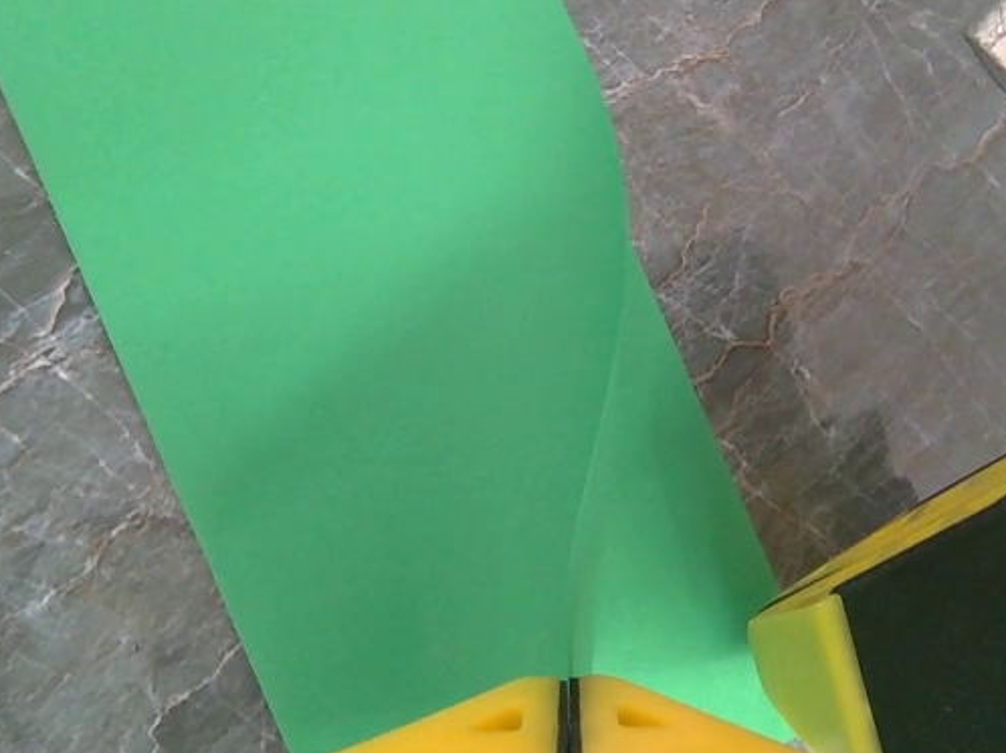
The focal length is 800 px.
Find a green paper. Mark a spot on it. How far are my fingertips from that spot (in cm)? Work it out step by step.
Where the fingertips would meet: pixel (567, 713), depth ≈ 9.4 cm
Green paper: pixel (322, 150), depth ≈ 14.3 cm
Forward = object depth − fingertip depth = 14.3 − 9.4 = 4.9 cm
Right of the fingertips ≈ -4.4 cm
Down from the fingertips ≈ -8.4 cm
Straight-line distance = √(forward² + right² + down²) = √(4.9² + (-4.4)² + (-8.4)²) = 10.7 cm
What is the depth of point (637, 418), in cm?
15.5
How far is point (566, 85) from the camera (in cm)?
15.9
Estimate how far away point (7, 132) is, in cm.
12.9
